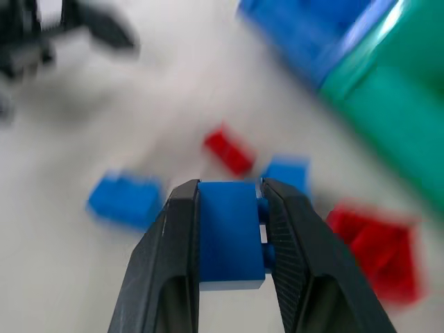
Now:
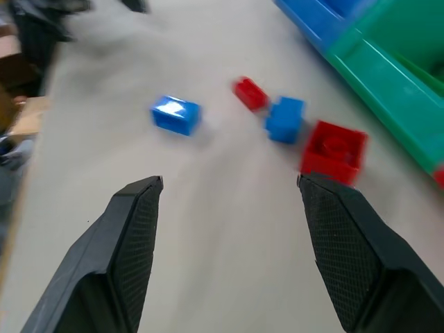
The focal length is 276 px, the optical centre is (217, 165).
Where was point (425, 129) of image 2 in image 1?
out of view
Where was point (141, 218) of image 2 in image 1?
on the gripper
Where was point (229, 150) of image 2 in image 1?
hidden
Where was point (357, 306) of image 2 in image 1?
on the gripper
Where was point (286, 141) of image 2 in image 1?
hidden
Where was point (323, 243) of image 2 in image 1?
on the gripper
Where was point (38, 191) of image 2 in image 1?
out of view
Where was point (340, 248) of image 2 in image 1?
on the gripper
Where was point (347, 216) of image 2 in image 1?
on the gripper
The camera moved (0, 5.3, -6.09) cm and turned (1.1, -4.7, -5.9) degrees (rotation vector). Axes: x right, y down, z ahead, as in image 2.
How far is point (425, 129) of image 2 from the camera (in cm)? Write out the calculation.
Same point in image 1: out of view, so can't triangulate
Depth ≈ 15.6 cm
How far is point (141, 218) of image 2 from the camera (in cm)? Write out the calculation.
Same point in image 1: it moves with the camera, so can't triangulate
Depth ≈ 7.6 cm
